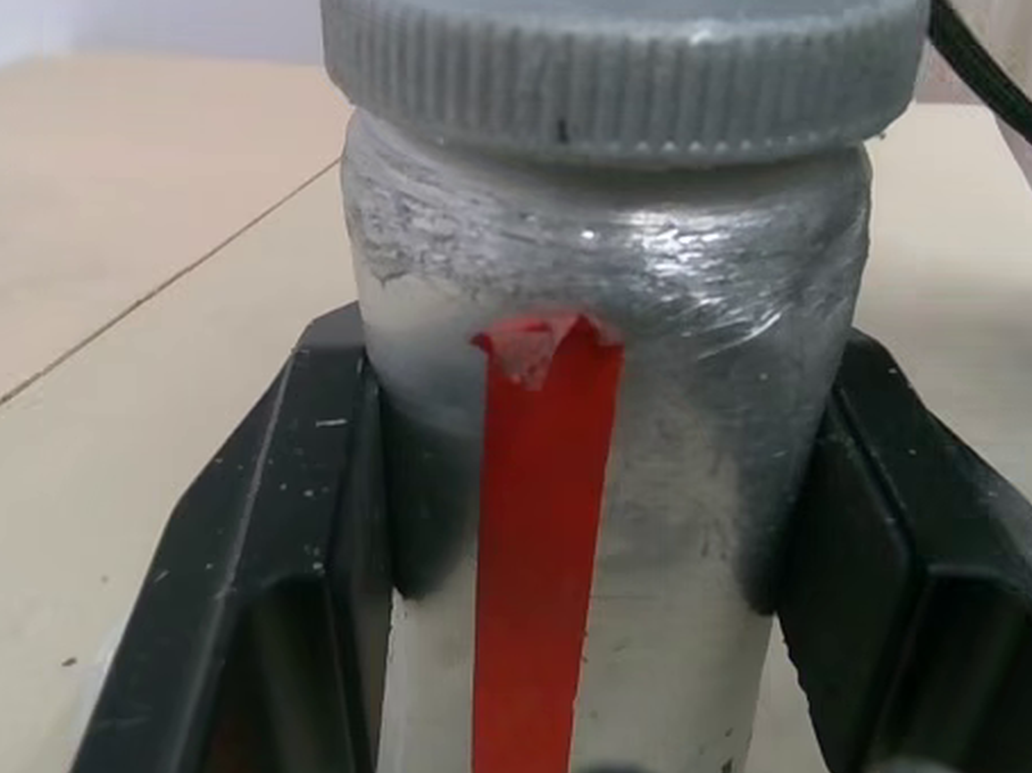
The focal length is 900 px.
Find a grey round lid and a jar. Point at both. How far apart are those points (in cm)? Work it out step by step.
Grey round lid: pixel (619, 37), depth ≈ 5.3 cm
Jar: pixel (619, 114), depth ≈ 5.4 cm
Offset across the image ≈ 0.4 cm
Depth offset = 5.4 - 5.3 = 0.1 cm
Straight-line distance = √(offset across the image² + depth offset²) = √(0.4² + 0.1²) = 0.4 cm
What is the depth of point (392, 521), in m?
0.08
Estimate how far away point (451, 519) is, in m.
0.07
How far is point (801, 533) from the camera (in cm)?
7.5
